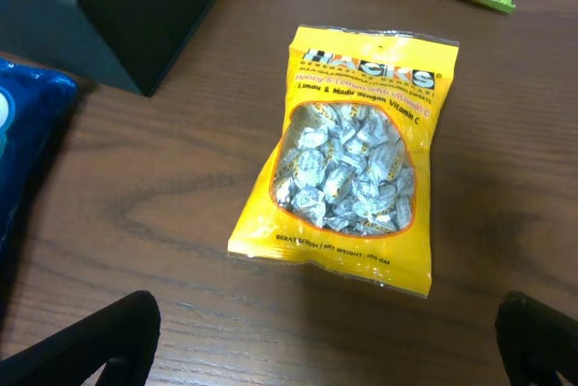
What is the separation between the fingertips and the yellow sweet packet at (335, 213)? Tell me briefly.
About 9.4 cm from the yellow sweet packet at (335, 213).

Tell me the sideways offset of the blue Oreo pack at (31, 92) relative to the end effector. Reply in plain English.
17.6 cm left to line up with the blue Oreo pack at (31, 92).

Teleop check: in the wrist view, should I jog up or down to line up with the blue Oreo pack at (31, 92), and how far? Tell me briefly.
4.0 cm up.

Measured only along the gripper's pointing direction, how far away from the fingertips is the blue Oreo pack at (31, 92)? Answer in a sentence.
I'd say 13.7 cm.

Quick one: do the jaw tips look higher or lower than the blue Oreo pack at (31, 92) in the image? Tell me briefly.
In the image, the jaw tips appear lower than the blue Oreo pack at (31, 92).

